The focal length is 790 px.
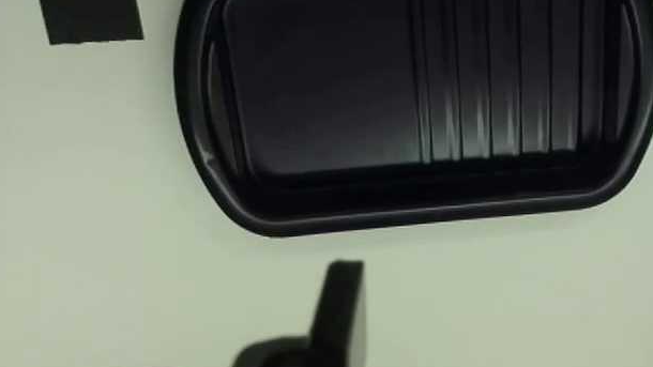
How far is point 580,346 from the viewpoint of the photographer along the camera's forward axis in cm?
50.5

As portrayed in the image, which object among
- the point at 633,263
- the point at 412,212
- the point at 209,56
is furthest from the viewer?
the point at 633,263

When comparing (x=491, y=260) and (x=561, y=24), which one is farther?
(x=491, y=260)

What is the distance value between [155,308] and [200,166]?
0.387 ft

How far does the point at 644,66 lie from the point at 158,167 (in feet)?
0.915

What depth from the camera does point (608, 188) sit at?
0.432m

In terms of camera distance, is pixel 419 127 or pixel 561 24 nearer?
pixel 561 24

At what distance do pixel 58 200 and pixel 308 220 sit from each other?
148 mm

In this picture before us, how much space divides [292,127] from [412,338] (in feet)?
0.531

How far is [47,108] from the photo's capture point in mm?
459

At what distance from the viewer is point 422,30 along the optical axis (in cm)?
42.7

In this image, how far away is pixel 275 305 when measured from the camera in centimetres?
50.2

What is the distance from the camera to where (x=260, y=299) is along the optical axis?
501 mm

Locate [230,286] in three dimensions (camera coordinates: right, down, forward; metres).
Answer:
(-0.058, 0.064, 0.498)

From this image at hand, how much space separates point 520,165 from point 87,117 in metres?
0.248

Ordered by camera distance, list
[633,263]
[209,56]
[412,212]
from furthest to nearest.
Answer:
1. [633,263]
2. [412,212]
3. [209,56]

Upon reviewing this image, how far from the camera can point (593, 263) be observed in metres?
0.481

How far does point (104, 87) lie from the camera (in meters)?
0.452

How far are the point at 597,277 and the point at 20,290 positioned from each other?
14.09 inches

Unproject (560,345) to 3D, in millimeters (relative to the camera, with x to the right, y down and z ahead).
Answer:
(155, 107, 505)

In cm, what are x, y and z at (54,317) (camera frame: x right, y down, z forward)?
(-16.7, 8.3, 51.2)

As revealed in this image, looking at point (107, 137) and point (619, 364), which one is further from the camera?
point (619, 364)

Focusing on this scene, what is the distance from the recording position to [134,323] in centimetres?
51.1
